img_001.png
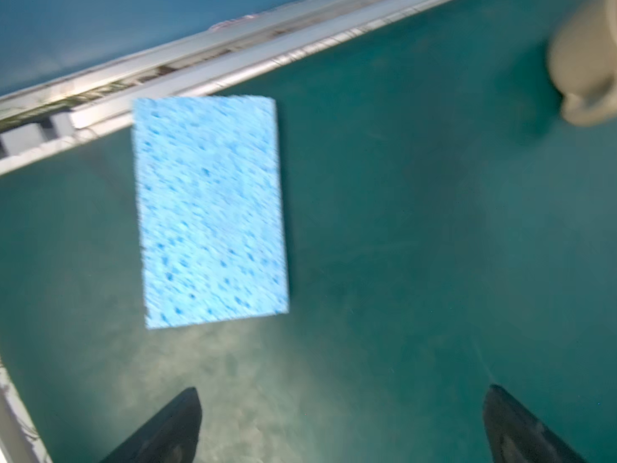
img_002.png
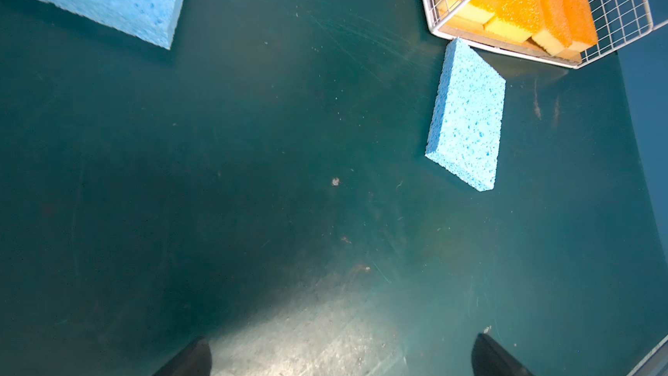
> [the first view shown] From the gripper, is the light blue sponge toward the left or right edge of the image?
Left.
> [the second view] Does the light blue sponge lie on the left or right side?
Right.
